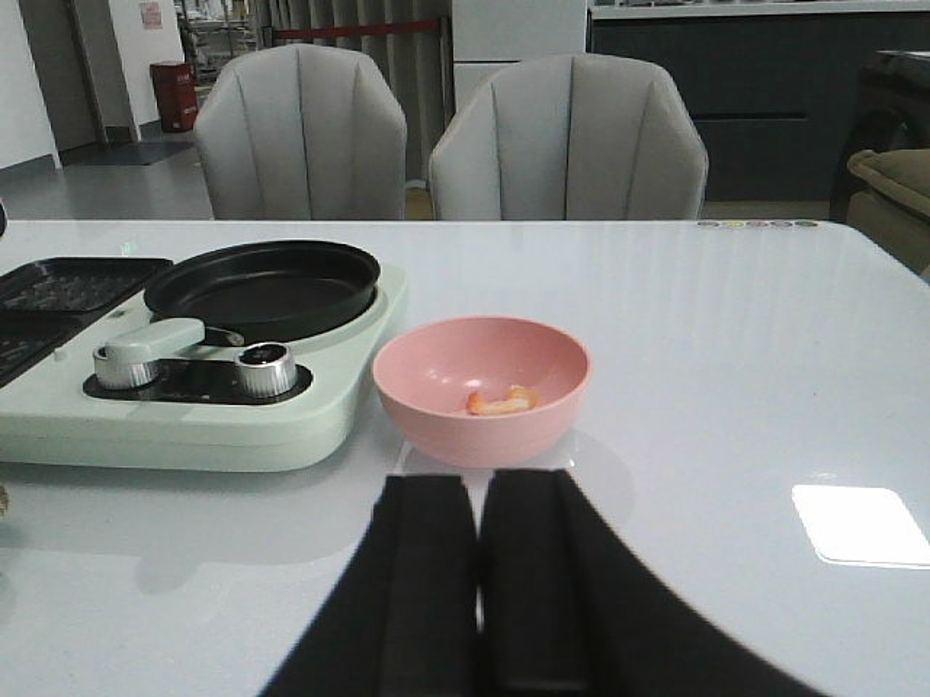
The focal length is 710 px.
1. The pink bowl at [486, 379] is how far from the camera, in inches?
~19.0 in
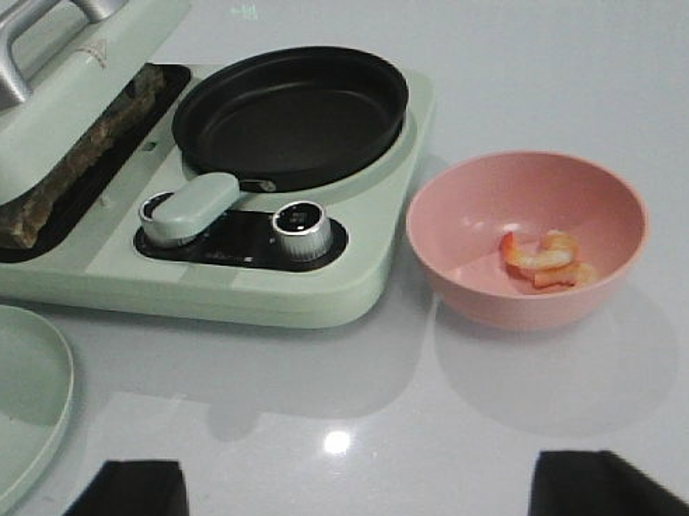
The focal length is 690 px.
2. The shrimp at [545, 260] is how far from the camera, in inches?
~16.1 in
